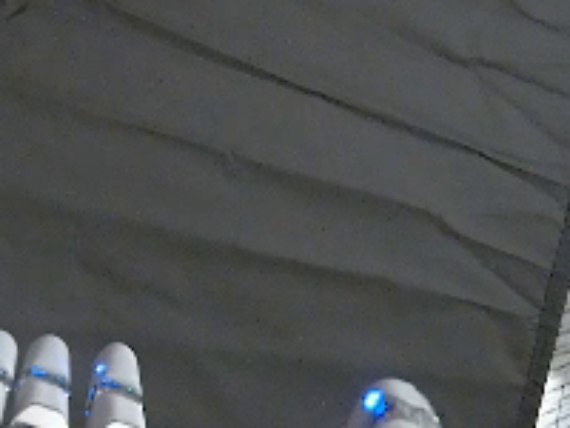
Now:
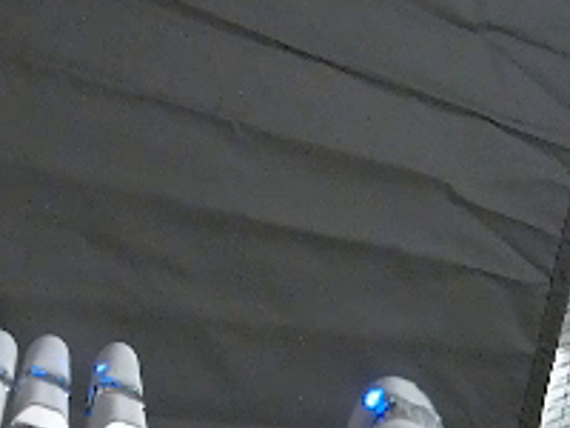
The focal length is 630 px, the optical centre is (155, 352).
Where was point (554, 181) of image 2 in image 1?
[546, 214]
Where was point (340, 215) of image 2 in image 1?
[332, 246]
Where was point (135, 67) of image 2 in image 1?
[130, 97]
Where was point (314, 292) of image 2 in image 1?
[306, 322]
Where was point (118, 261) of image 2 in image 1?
[110, 289]
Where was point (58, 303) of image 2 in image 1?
[52, 326]
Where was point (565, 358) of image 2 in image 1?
[558, 382]
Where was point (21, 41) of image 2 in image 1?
[17, 71]
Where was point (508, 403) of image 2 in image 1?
out of view
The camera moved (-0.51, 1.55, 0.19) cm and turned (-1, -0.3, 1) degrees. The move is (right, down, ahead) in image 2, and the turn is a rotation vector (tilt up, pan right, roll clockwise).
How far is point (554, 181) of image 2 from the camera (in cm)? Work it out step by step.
Same point in image 1: (546, 214)
Lens distortion: small, but non-square pixels can throw off triangulation
Estimated depth: about 78.4 cm
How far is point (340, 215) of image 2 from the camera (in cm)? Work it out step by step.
Same point in image 1: (332, 246)
Lens distortion: small, but non-square pixels can throw off triangulation
Estimated depth: about 70.5 cm
